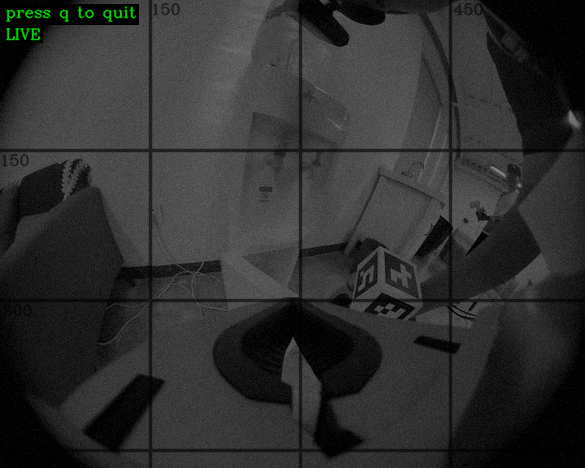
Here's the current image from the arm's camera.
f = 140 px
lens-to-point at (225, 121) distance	38.5 centimeters.
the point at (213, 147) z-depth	41.8 centimeters.
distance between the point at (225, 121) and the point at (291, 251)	55.8 centimeters.
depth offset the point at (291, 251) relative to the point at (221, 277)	-14.4 centimeters.
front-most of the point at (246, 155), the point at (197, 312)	The point at (246, 155).
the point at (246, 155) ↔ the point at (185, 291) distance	71.7 centimeters.
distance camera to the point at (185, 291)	56.9 centimeters.
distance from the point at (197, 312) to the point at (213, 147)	70.3 centimeters.
